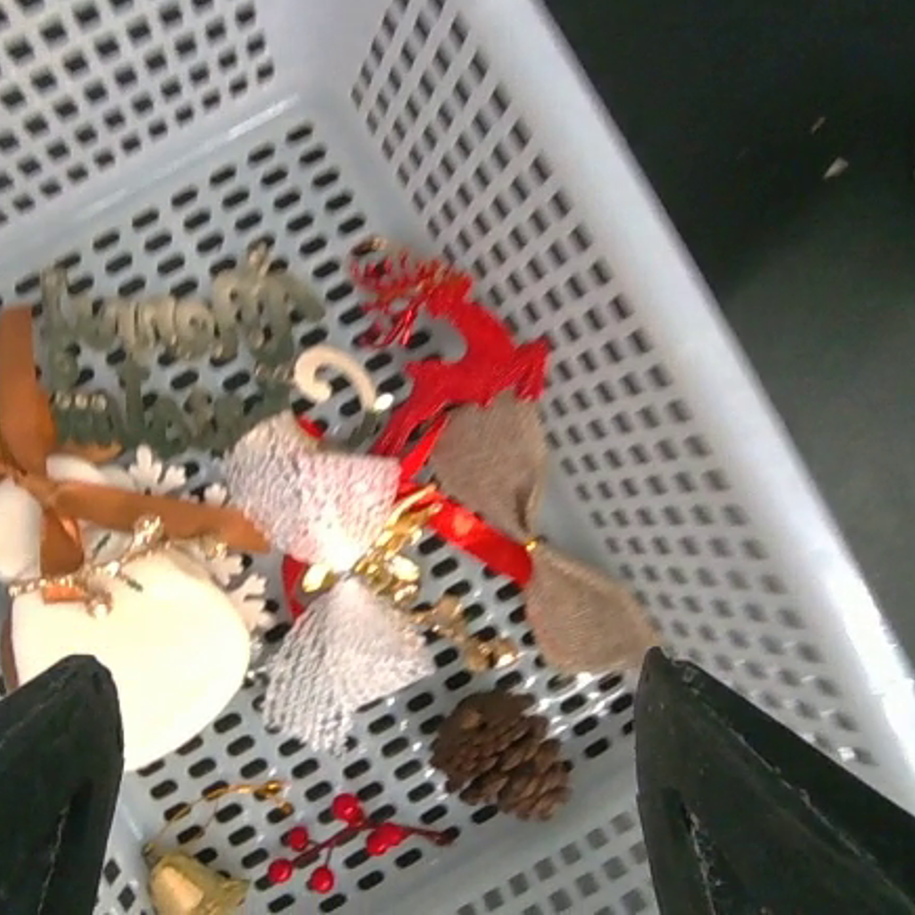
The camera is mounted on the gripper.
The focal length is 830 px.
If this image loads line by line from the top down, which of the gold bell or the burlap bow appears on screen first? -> the burlap bow
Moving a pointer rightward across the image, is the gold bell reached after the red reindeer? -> no
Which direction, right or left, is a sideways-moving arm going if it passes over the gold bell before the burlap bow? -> right
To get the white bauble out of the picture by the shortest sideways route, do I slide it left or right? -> left
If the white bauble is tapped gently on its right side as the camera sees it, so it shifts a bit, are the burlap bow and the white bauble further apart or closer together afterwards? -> further apart
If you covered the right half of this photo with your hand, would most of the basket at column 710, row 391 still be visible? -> no
